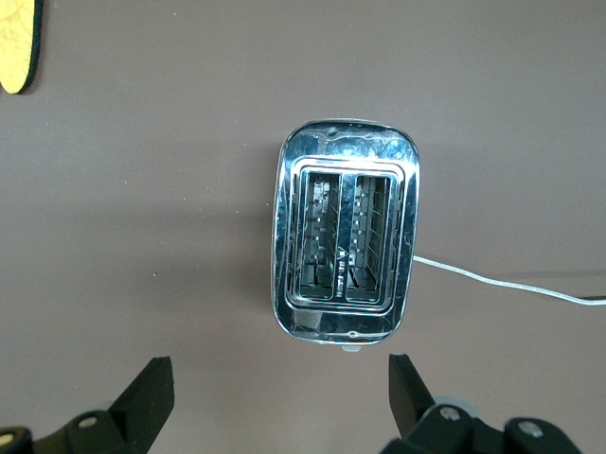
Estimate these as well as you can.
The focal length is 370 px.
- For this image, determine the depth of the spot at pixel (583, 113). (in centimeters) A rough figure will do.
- approx. 54 centimeters
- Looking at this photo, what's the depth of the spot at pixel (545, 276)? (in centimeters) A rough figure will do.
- approx. 58 centimeters
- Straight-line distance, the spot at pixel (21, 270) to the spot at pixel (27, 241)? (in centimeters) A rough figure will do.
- approx. 5 centimeters
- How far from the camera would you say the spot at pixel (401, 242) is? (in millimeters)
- approx. 401 millimeters
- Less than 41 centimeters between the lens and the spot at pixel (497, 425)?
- no
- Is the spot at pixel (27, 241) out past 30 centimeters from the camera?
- yes
